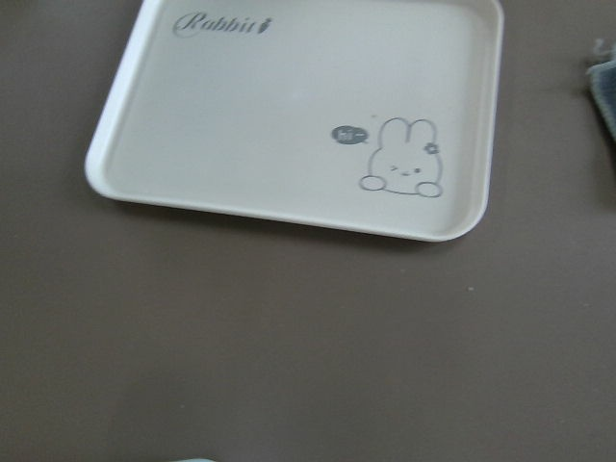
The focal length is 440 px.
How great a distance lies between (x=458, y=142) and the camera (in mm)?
337

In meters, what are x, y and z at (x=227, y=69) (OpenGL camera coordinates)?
(-0.070, 0.137, -0.380)

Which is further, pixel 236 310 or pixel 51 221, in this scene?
pixel 51 221

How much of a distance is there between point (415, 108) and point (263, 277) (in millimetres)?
177

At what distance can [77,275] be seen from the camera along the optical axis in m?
0.34

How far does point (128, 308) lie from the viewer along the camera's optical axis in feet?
1.07

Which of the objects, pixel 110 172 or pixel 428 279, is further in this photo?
pixel 110 172

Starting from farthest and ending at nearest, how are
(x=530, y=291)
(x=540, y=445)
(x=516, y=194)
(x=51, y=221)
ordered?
1. (x=51, y=221)
2. (x=516, y=194)
3. (x=530, y=291)
4. (x=540, y=445)

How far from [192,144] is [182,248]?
0.09m

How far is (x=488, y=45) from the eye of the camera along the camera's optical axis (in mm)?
354

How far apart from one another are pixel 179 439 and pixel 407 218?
218 mm

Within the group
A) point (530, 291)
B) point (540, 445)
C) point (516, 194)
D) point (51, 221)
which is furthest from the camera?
point (51, 221)

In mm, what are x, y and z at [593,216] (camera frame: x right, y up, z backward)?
(200, 10, -312)

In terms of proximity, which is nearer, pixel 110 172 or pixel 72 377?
pixel 72 377

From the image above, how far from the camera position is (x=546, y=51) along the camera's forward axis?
35.3 centimetres

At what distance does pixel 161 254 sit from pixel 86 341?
0.08 m

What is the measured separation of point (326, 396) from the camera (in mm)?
296

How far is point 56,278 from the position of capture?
34.0 cm

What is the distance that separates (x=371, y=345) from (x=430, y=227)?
9.3cm

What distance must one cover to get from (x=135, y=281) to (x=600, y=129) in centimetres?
36.4

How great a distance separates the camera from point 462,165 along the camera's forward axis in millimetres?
331

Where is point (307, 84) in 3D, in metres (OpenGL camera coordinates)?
(-0.001, 0.120, -0.367)

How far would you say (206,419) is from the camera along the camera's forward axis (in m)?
0.30
